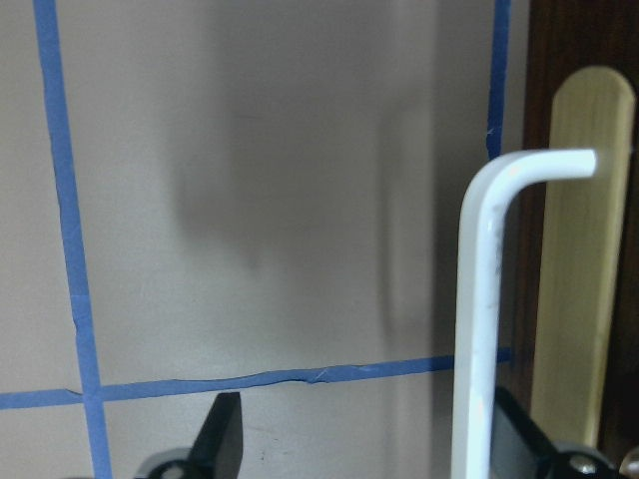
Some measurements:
- sensor-to-point at (x=438, y=332) distance (inches): 11.7
- the point at (x=113, y=66) depth (from camera) (inches): 9.2
- the point at (x=241, y=33) vs the point at (x=453, y=273) closest: point at (x=241, y=33)
- the point at (x=492, y=183) z distance from camera (inches): 5.7
- the point at (x=241, y=33)–the point at (x=367, y=95) distance (inches): 3.0
- the point at (x=33, y=117) depth (from camera) (inches): 9.2
- viewer distance to the point at (x=367, y=95) (inches): 10.2
- Euclidean the point at (x=492, y=183)–the point at (x=113, y=66) (inches): 7.7
